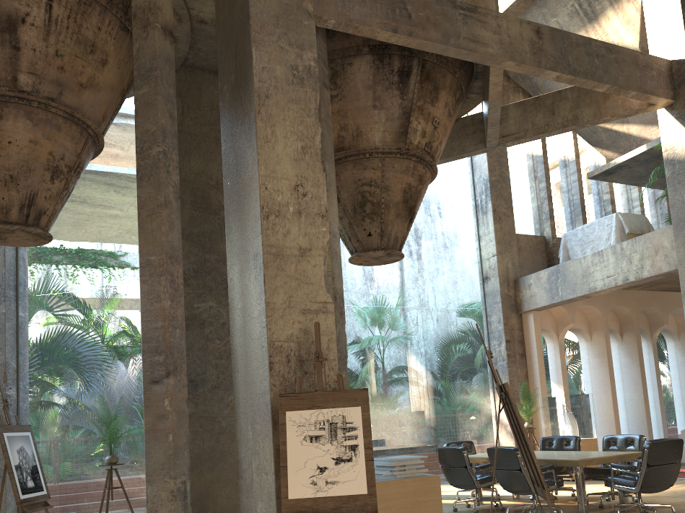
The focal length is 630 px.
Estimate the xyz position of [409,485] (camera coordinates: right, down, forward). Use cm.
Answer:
(64, 216, 577)

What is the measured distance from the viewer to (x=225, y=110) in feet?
21.5

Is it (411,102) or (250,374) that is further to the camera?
(411,102)

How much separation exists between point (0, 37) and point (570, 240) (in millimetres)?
10189

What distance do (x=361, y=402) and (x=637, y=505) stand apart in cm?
408

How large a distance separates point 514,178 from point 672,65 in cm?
5276

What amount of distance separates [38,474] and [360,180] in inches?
220

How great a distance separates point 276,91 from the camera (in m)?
5.81

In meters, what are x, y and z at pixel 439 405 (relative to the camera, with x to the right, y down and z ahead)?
(8.39, 12.80, 53.67)

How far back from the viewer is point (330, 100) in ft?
26.4

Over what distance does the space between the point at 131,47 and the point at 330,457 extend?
5.72 m

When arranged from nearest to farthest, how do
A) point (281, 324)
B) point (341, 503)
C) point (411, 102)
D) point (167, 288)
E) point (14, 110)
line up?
point (341, 503)
point (281, 324)
point (167, 288)
point (14, 110)
point (411, 102)

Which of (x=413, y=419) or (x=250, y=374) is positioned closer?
(x=250, y=374)

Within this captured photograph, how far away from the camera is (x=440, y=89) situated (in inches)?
357

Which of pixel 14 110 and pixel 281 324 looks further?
pixel 14 110

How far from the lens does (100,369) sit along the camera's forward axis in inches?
1494

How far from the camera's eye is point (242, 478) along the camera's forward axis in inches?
222

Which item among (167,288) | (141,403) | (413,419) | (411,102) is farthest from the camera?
(413,419)

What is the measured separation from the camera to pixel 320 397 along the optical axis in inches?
188

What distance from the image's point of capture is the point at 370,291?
53552mm

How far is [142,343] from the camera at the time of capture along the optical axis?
6285mm

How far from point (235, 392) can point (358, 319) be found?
47339 millimetres

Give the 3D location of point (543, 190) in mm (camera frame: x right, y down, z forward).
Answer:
(4405, -1431, 14267)
